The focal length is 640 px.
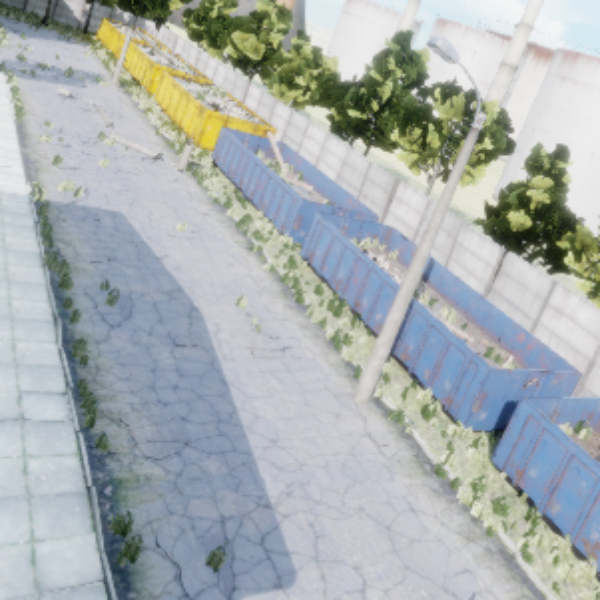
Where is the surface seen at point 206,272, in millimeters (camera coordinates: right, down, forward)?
(-3327, -1189, 23764)

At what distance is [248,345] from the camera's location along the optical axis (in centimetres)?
1997

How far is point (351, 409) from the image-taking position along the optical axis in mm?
18827

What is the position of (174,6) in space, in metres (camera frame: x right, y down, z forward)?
(-15.12, -35.37, 73.18)

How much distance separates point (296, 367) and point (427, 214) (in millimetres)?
15059

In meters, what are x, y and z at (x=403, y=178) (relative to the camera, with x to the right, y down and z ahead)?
(9.84, -11.62, 58.41)

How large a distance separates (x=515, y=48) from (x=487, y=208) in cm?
4309

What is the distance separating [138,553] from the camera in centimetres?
1197

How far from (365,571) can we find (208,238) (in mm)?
16179

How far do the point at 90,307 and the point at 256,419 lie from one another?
588 centimetres

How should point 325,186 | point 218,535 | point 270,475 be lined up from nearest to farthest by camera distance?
1. point 218,535
2. point 270,475
3. point 325,186

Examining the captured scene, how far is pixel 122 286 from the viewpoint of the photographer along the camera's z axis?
20.6 meters

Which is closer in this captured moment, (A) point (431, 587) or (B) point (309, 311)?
(A) point (431, 587)

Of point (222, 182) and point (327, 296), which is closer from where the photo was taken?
point (327, 296)

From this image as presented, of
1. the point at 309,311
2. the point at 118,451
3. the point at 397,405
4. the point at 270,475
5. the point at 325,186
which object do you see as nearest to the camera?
the point at 118,451

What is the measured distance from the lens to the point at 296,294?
24328mm

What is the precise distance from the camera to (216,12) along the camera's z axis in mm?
67540

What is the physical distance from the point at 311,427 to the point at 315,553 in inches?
161

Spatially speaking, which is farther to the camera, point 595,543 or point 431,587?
point 595,543

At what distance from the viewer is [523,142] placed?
63.7 metres

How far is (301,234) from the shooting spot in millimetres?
29506

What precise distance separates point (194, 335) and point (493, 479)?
9.24m

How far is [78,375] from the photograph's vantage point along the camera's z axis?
16021mm
